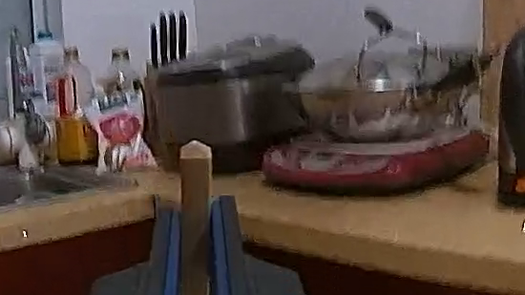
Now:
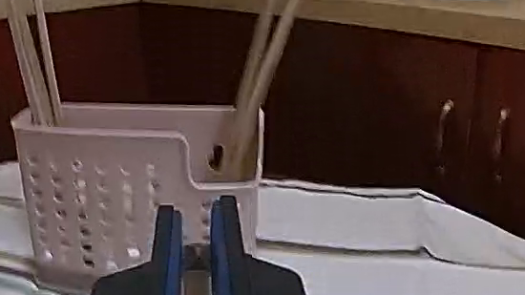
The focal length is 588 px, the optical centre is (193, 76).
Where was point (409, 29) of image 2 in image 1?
[490, 285]
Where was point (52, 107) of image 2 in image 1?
out of view
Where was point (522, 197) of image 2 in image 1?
out of view
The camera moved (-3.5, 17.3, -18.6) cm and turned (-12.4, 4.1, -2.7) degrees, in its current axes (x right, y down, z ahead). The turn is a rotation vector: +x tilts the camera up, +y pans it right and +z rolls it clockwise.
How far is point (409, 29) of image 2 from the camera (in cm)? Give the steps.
Same point in image 1: (490, 285)
Lens distortion: too large to triangulate
Depth ≈ 75.9 cm
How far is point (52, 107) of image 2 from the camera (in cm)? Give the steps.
Same point in image 1: out of view, so can't triangulate
Depth ≈ 47.4 cm
